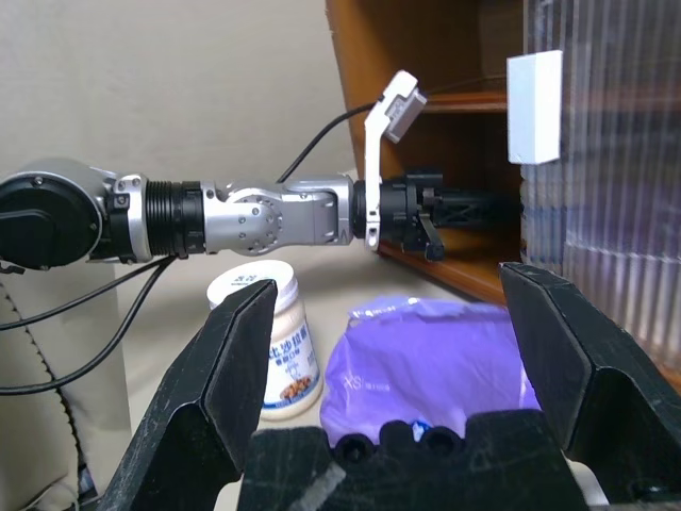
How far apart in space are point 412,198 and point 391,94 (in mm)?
78

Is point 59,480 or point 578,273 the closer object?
point 578,273

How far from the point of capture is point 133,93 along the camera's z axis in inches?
34.00

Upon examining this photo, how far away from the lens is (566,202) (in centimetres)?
25.4

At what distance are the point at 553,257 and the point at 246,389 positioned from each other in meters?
0.249

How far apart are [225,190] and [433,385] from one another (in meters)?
0.206

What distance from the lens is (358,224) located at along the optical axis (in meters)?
0.327

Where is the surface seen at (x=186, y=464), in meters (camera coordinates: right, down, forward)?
(-0.024, 0.033, 0.066)

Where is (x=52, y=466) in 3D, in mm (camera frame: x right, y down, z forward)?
(-647, 483, 943)

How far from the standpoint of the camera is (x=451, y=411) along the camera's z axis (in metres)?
0.184

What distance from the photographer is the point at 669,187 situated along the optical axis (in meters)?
0.206

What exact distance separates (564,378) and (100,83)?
3.259 ft

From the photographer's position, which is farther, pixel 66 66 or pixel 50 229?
pixel 66 66

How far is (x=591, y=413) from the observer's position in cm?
6.9

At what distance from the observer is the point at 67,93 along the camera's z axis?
81.9 centimetres

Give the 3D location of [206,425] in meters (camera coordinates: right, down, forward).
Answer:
(-0.021, 0.028, 0.067)

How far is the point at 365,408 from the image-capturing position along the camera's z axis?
205mm

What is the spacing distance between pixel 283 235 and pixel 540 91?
7.67 inches

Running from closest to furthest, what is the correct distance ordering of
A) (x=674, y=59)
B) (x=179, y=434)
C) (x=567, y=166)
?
(x=179, y=434), (x=674, y=59), (x=567, y=166)

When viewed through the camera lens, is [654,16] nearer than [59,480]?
Yes

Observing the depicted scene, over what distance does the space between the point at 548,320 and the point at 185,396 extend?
6.7cm

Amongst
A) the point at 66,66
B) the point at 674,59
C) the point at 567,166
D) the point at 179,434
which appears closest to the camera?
the point at 179,434

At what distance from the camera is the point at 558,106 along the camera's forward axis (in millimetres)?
237
